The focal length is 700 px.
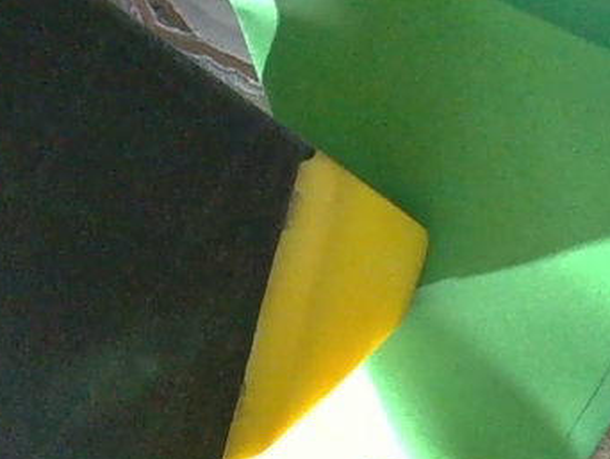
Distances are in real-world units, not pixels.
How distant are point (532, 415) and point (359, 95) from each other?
0.172 ft

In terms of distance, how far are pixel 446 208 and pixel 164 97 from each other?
0.165 ft

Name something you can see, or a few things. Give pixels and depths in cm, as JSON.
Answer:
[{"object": "sheet", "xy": [541, 170], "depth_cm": 9.0}]

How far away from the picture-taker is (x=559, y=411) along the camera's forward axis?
9.5cm

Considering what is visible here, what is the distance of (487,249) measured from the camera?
9.6cm

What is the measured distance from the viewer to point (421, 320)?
0.342ft

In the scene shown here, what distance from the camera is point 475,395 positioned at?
0.332ft

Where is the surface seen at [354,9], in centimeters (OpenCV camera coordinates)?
(0.7, -3.2, 10.2)

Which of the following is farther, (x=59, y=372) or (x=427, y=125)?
(x=427, y=125)

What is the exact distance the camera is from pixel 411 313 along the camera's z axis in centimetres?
10.5

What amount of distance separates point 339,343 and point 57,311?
0.110 ft

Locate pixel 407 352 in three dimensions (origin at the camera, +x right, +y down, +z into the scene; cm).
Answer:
(1.6, 1.9, 10.6)

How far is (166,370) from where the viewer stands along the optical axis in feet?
0.23

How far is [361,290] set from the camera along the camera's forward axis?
3.27 inches

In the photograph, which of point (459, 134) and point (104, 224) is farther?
point (459, 134)

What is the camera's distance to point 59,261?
6.2 centimetres

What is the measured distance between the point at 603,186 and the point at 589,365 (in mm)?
24

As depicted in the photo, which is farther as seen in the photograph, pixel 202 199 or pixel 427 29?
pixel 427 29
